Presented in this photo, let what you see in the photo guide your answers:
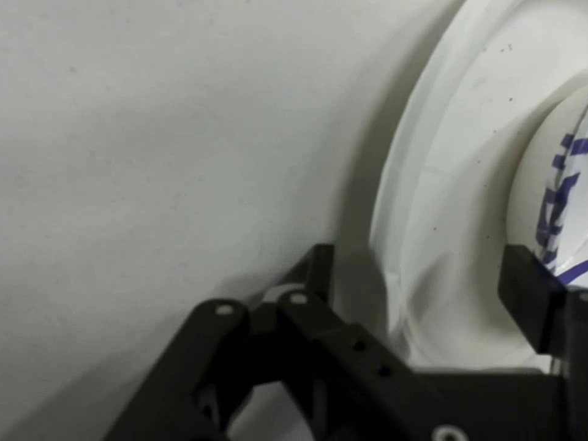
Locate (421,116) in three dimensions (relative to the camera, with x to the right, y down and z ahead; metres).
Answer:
(0.040, -0.033, 0.138)

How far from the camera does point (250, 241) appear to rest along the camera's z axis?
13.8 cm

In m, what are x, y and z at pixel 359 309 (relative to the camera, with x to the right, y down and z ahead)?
(0.025, 0.035, 0.172)

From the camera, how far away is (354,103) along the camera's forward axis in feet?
0.46

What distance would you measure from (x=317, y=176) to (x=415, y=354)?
0.09m

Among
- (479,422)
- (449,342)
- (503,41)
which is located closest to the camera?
(479,422)

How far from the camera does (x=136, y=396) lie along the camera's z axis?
0.291 ft

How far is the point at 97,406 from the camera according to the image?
131 mm

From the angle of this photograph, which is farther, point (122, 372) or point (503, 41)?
point (503, 41)

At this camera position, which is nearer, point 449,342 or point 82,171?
point 82,171

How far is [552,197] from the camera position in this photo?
0.500 ft

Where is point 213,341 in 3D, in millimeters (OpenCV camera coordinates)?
(-18, 27, 103)

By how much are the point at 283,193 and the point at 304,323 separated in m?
0.04

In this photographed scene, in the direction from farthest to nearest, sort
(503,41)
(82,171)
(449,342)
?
1. (449,342)
2. (503,41)
3. (82,171)

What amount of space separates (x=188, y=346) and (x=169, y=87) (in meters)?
0.06

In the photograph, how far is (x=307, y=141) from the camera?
13.6 cm

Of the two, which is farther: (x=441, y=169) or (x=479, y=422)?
(x=441, y=169)

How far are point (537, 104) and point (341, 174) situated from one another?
4.02 inches

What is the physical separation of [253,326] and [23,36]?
8.1cm

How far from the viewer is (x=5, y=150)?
0.10 metres

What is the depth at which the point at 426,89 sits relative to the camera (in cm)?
13.8

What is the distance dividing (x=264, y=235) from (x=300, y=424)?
8.3 cm

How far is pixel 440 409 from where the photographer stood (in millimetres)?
72
